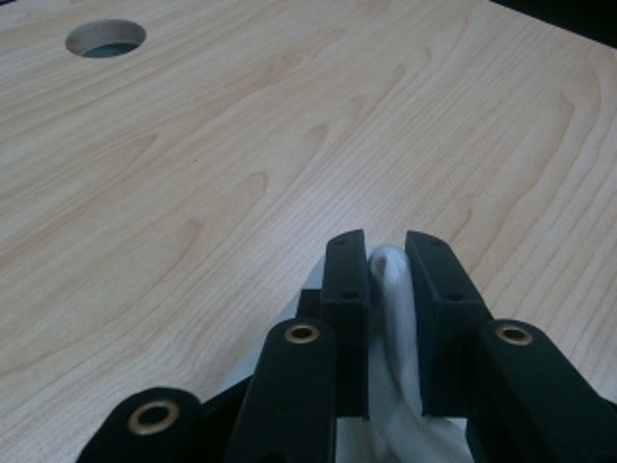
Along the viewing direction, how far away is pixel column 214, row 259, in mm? 184mm
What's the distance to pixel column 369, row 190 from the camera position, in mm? 209mm
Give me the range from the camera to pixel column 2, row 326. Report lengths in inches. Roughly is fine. 7in
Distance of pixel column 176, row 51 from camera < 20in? yes
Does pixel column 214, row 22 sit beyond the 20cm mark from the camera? yes
